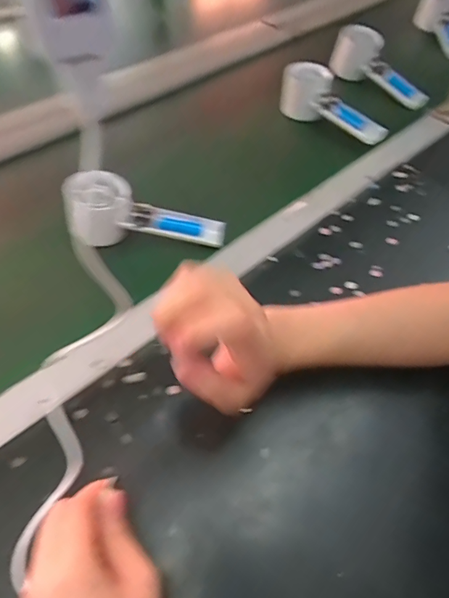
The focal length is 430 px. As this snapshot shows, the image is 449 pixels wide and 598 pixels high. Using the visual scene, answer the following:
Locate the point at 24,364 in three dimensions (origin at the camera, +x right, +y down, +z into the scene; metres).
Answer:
(-0.255, 0.084, 0.547)

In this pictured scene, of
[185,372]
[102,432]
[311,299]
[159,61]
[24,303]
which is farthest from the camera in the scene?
[159,61]

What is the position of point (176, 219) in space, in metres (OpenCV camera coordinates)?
(-0.051, -0.085, 0.454)

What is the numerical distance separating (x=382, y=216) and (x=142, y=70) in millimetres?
667

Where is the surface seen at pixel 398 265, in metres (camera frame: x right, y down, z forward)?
(0.184, -0.035, 0.452)

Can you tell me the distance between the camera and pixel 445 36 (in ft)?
2.354

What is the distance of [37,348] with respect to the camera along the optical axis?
1.818ft

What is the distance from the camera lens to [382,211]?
49.2cm

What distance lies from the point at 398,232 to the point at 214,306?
1.079 feet

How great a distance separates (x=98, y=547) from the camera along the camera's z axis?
243 millimetres

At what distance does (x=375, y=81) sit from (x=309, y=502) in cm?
60.5

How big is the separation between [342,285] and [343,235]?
65 millimetres

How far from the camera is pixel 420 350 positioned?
346mm

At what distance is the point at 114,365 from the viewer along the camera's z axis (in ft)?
1.197

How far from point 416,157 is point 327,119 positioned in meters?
0.280

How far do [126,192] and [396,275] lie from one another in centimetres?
28.9

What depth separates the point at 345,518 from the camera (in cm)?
32.3

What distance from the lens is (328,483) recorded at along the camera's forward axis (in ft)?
1.085

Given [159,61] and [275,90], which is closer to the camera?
[275,90]

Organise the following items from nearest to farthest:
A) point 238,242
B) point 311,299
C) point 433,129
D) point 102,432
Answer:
point 102,432, point 311,299, point 238,242, point 433,129

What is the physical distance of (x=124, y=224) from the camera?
0.438m

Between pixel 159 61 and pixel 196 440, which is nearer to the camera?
pixel 196 440

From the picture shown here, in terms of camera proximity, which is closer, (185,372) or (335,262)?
(185,372)
